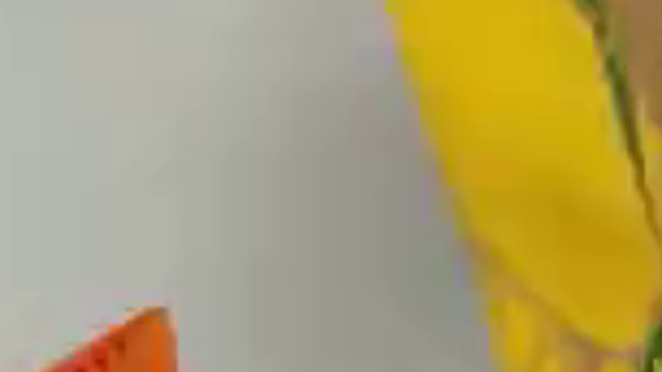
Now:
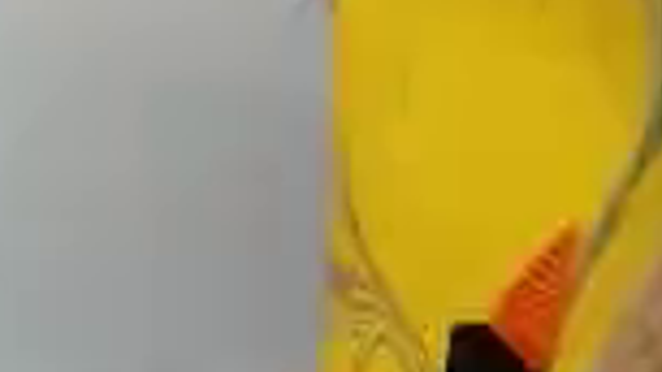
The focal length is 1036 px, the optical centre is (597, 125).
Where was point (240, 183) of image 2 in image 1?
[395, 217]
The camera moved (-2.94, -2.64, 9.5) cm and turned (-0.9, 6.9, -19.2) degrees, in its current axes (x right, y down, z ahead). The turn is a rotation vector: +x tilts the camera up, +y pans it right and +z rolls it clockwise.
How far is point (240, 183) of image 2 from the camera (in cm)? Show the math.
In image 1: (395, 217)
Lens distortion: small
Corrected for the turn = (395, 217) rotated by (0.9, -6.9, 19.2) degrees = (247, 109)
Parallax in y = 109 − 183 = -74 px
Pixels from centre = 109 − 125 = -16 px
Depth = (focal length × move down − pixels from centre × move ahead) ÷ parallax = (1036 × (-2.64) − (-16) × 9.5) ÷ (-74) = (-2735.04 − (-152)) ÷ (-74) = -2583.04 ÷ (-74) = 34.9 cm
